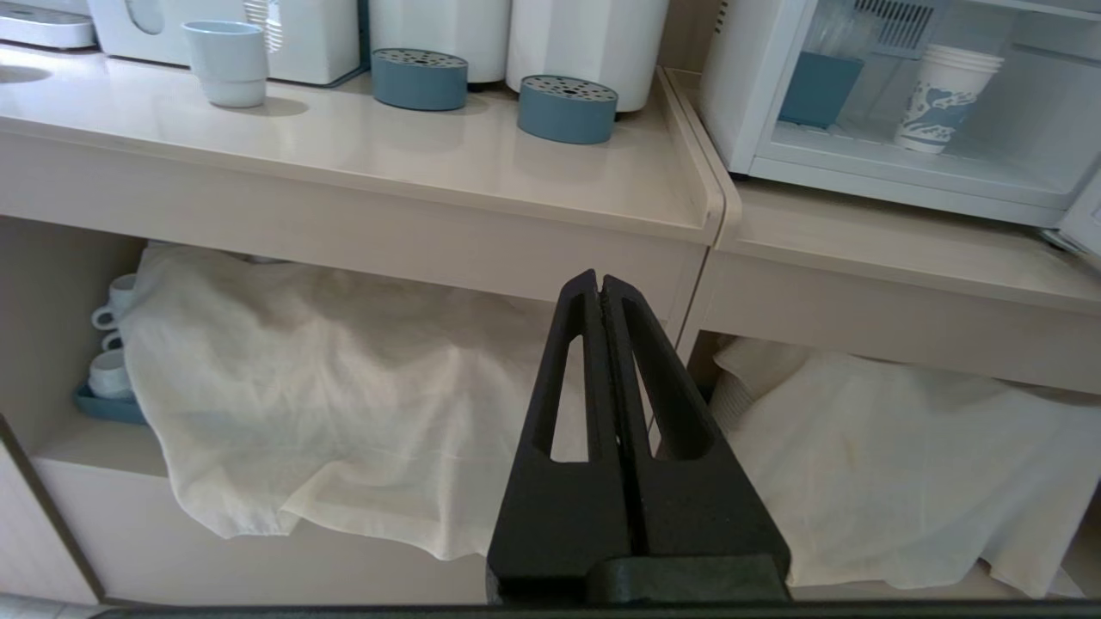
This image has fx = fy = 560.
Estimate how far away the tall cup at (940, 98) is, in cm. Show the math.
Real size ≈ 6.2 cm
Edge pixels: (914, 88), (971, 110)
Apparent size = sqrt((971 - 914)^2 + (110 - 88)^2) = 61 px
Depth = focal length * real size / apparent size = 560 * 6.2 / 61 = 56.9 cm
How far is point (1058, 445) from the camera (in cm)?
71.8
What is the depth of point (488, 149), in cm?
60.5
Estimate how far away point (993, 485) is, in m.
0.749
